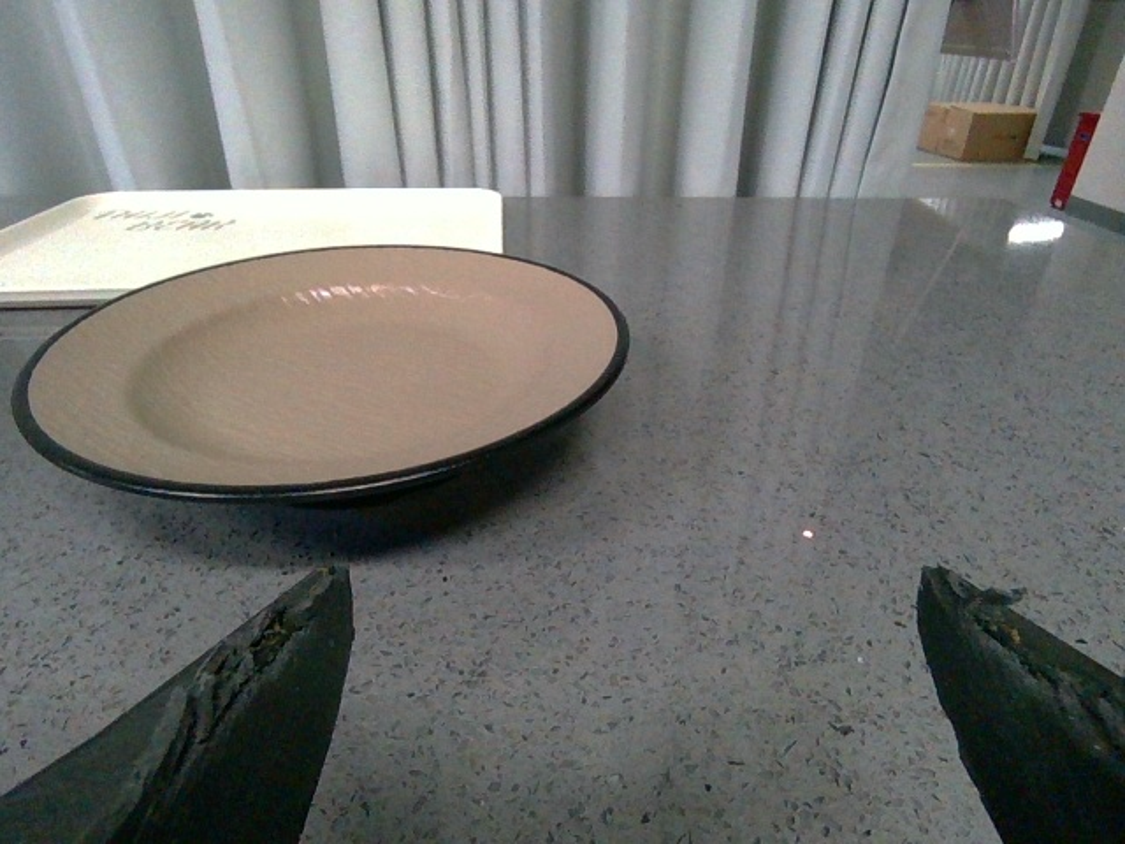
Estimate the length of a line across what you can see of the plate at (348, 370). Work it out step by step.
Real size ≈ 20.6 cm
Opposite edges: (12, 397), (626, 352)
Apparent size = √((626 - 12)² + (397 - 352)²) = 616 px
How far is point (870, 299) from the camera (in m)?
0.455
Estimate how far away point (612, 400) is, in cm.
33.0
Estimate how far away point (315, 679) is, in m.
0.087
